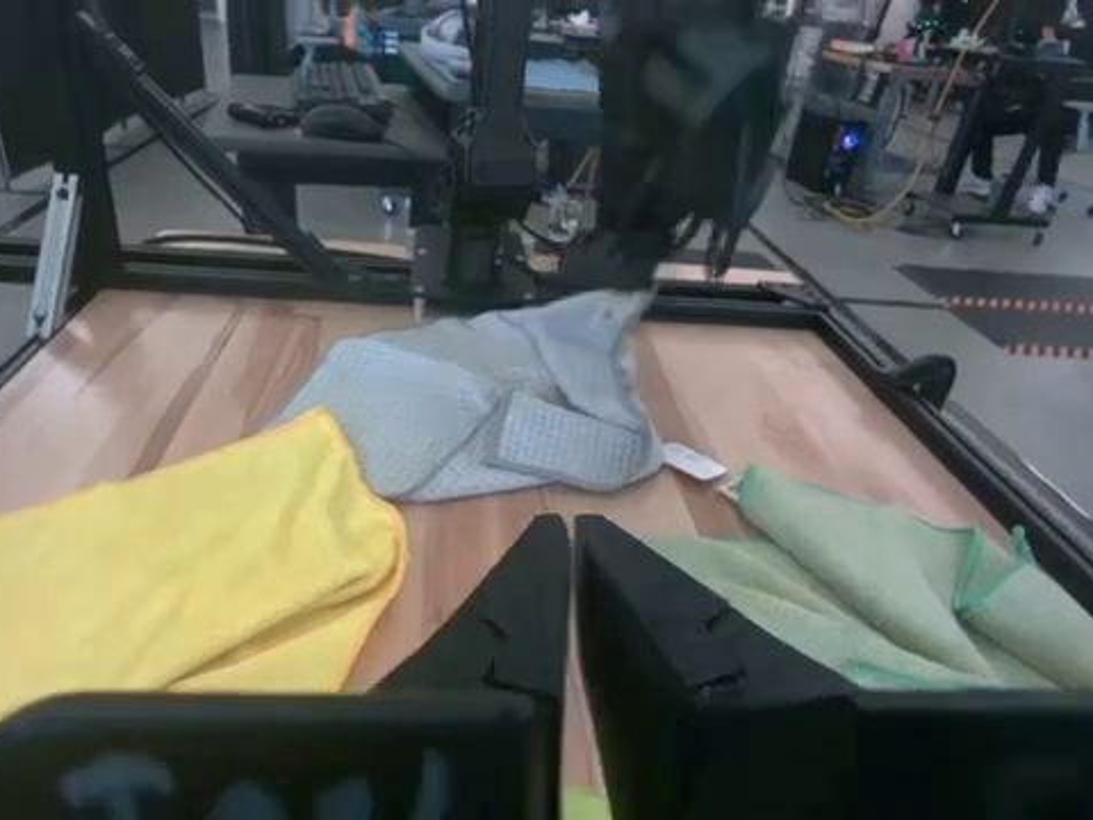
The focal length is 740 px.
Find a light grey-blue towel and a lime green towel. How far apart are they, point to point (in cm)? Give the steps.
Light grey-blue towel: at (481, 406), depth ≈ 55.3 cm
Lime green towel: at (921, 607), depth ≈ 40.4 cm
Offset in the image plane ≈ 27.0 cm
Depth offset = 55.3 − 40.4 = 14.9 cm
Total distance = √(offset in the image plane² + depth offset²) = √(27.0² + 14.9²) = 30.8 cm
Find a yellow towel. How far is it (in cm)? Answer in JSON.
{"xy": [203, 577], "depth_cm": 40.0}
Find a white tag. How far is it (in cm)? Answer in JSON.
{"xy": [688, 463], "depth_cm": 53.7}
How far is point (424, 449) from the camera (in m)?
0.510
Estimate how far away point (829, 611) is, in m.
0.406
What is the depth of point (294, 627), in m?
0.379
